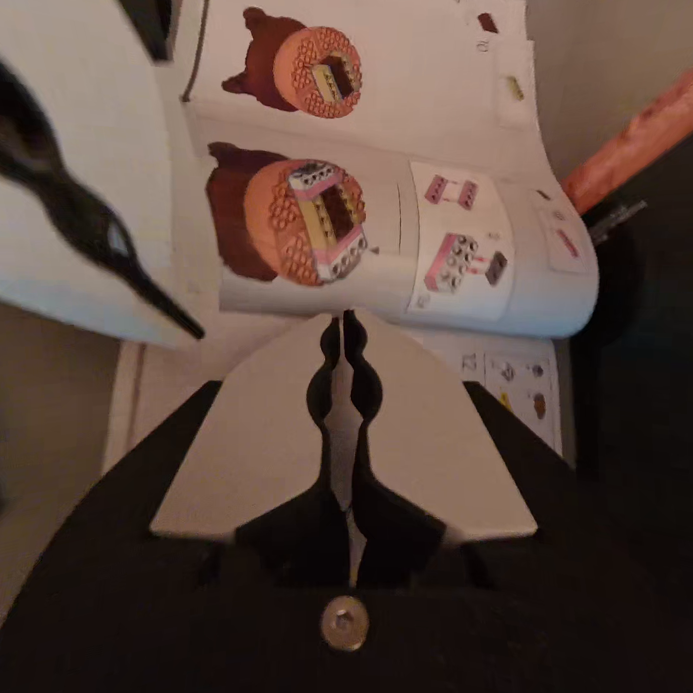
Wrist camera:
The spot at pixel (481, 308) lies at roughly 165 mm from the camera.
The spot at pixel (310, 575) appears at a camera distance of 141 mm.
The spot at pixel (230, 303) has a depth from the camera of 157 mm.
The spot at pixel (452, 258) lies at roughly 161 mm from the camera.
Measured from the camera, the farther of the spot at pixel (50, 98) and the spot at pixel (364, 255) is the spot at pixel (364, 255).
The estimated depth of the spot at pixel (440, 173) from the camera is 176 mm.
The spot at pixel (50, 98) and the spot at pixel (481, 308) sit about 146 mm from each other.
